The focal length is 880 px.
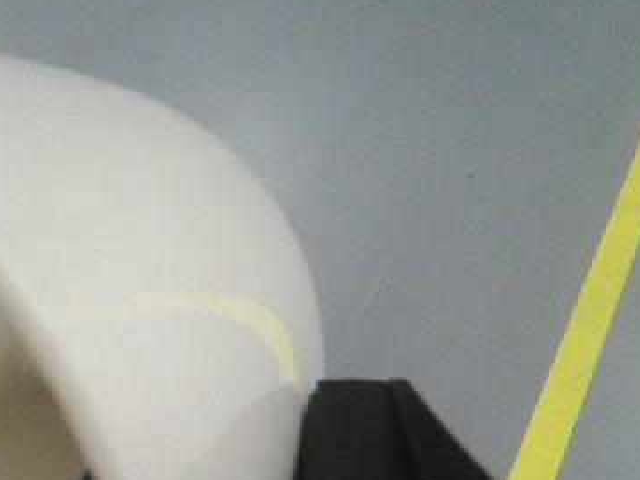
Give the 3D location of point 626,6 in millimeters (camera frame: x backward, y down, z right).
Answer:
(-1564, -407, 530)

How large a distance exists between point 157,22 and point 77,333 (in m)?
1.744

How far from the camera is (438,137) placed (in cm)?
157.6

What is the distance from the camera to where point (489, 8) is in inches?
69.28

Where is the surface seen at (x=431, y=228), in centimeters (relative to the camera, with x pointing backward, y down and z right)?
(-147.5, -1.9, 18.3)

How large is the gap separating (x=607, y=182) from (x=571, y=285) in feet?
0.775

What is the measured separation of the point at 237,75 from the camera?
165.3cm

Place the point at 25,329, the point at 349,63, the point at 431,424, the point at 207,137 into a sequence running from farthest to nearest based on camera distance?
the point at 349,63 > the point at 207,137 > the point at 431,424 > the point at 25,329

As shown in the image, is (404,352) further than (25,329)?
Yes

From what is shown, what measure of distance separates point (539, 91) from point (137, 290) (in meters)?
1.643

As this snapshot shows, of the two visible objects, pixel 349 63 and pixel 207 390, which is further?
pixel 349 63

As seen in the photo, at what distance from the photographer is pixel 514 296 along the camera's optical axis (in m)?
1.395

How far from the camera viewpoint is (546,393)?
130.9cm

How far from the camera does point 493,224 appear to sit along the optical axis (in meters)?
1.480

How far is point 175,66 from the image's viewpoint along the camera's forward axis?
5.494ft

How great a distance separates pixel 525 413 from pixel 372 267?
12.59 inches

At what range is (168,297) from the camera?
98 millimetres

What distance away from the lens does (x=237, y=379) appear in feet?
0.336

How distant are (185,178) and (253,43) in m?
1.625

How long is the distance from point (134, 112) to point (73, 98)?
0.47 inches

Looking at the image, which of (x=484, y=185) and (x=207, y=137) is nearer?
(x=207, y=137)

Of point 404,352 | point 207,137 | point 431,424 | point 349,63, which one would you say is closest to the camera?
point 431,424

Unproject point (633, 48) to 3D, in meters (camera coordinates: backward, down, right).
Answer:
(-1.613, -0.343, 0.558)
